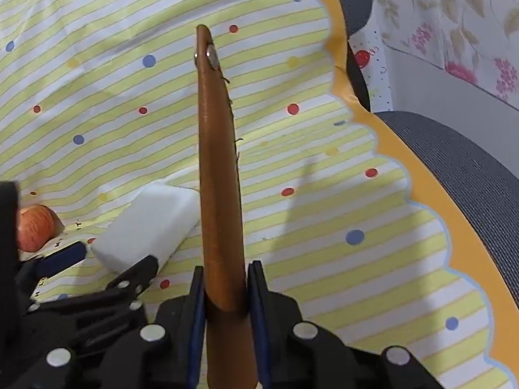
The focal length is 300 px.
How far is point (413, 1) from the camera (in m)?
0.374
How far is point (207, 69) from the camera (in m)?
0.121
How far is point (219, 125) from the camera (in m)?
0.113
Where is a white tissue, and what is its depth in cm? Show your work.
Location: (161, 217)
Endpoints: (111, 270), (191, 189)
Size in the image = √((191 − 111)² + (270 − 189)²) = 114 px
True size ≈ 11.0 cm
Distance = focal length × true size / size in the image = 300 × 11.0 / 114 = 28.9 cm
